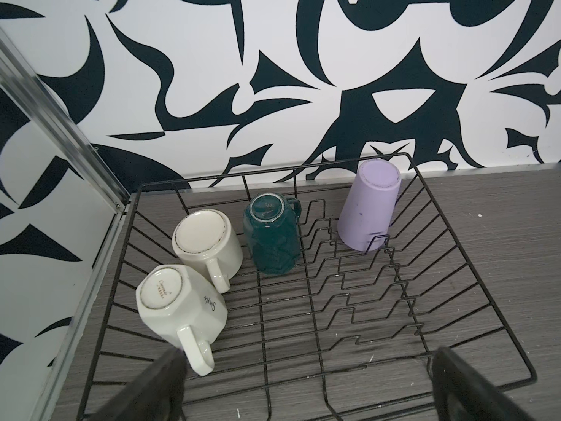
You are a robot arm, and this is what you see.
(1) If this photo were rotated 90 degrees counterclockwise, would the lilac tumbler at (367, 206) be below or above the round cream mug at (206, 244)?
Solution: above
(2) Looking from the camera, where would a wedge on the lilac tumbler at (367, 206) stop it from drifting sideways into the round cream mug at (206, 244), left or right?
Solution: left
